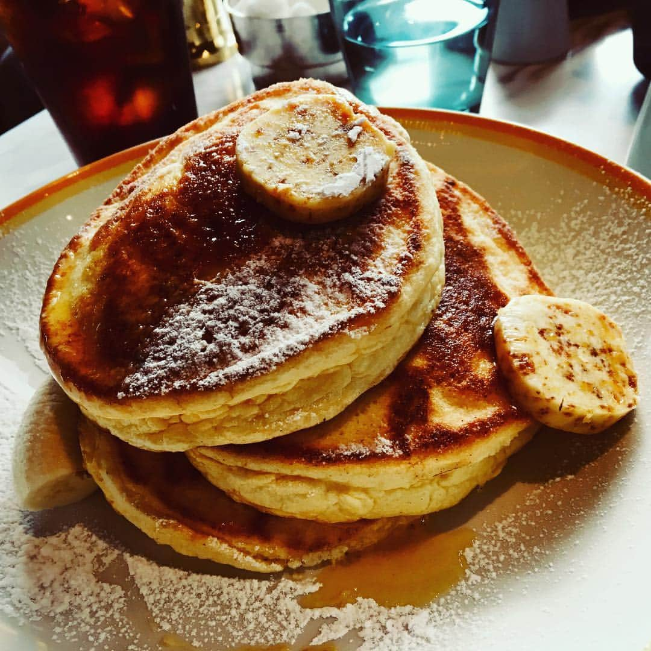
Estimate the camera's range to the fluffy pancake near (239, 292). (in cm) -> It's 24.9 centimeters away.
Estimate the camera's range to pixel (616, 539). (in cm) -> It's 23.9 centimeters away.
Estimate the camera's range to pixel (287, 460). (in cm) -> It's 24.6 centimeters away.
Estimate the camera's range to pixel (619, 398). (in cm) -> It's 25.7 centimeters away.
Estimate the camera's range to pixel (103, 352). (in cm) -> It's 25.0 centimeters away.
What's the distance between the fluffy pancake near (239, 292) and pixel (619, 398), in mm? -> The distance is about 107 millimeters.
